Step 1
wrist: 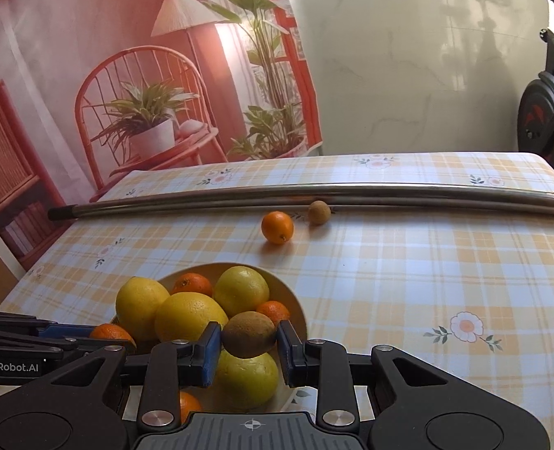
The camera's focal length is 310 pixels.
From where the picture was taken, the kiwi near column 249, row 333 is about 13.1 cm away.
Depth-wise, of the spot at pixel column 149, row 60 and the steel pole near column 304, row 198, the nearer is the steel pole near column 304, row 198.
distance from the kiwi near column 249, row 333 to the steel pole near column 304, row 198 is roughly 27.1 cm
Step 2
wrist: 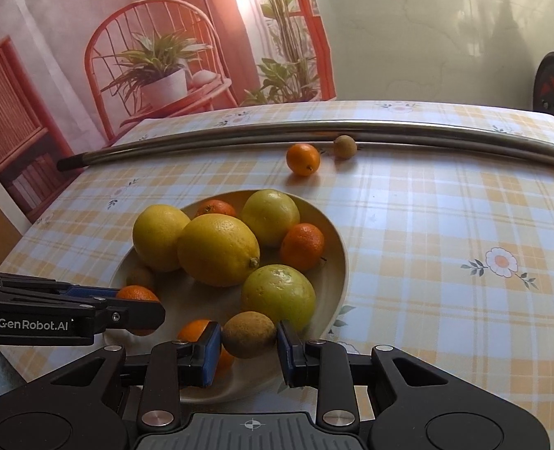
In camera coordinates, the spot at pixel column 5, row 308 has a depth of 8.6 cm.
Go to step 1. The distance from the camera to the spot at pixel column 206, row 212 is 44.4 cm.
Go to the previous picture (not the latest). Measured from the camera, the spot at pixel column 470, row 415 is 4.9 cm away.
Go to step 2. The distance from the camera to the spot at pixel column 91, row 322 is 12.6 cm.
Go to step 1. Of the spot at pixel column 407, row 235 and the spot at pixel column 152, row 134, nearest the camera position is the spot at pixel column 407, row 235.
